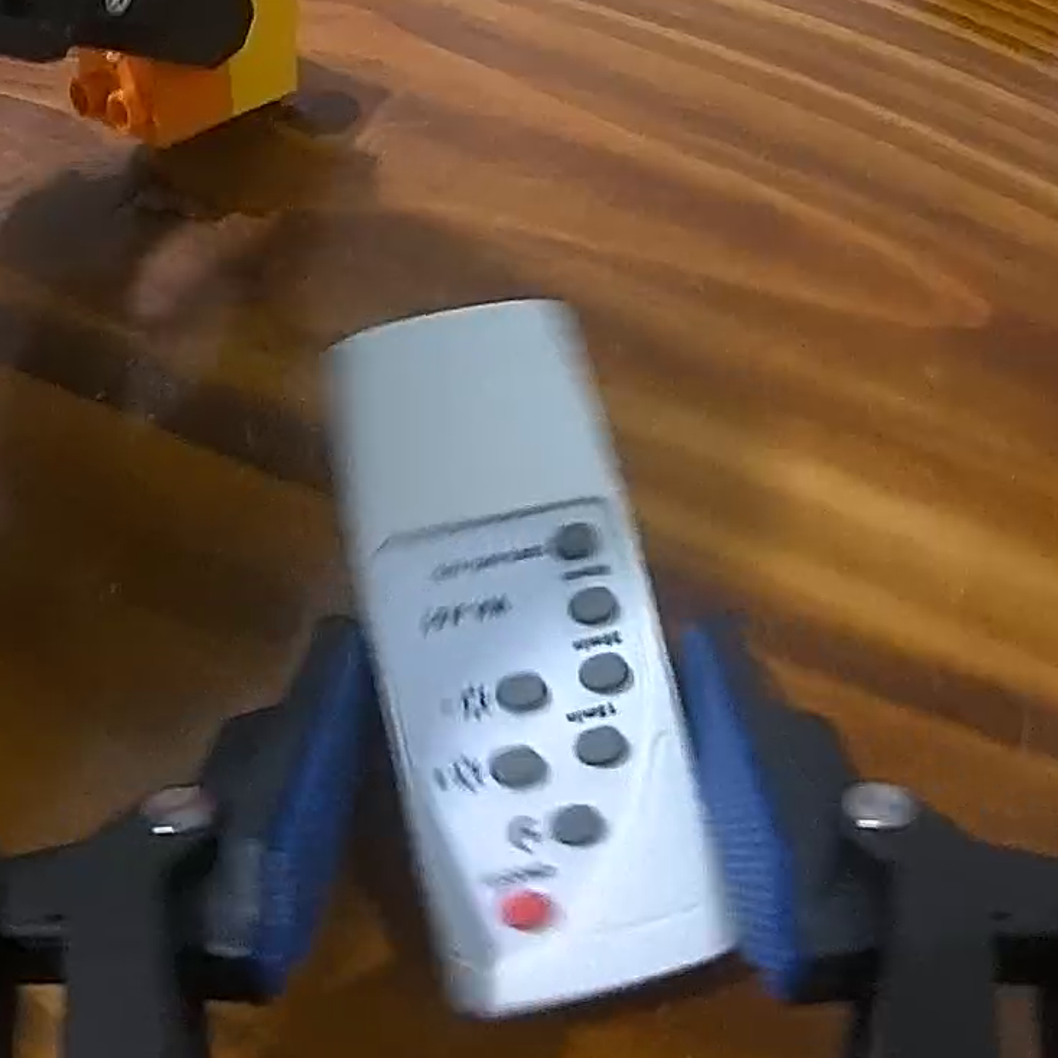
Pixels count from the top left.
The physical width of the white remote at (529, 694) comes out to 4 cm.
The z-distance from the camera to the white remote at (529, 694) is 11 cm.
